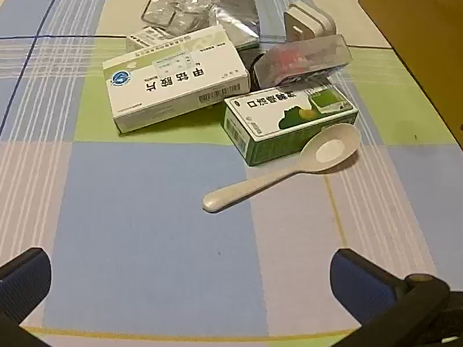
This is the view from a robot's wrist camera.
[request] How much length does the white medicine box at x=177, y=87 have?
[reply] roughly 12.0 centimetres
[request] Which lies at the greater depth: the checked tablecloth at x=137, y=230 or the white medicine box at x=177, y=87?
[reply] the white medicine box
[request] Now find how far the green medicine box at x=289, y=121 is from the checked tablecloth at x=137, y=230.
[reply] roughly 15.3 centimetres
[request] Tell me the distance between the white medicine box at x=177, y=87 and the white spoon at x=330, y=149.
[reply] roughly 14.6 centimetres
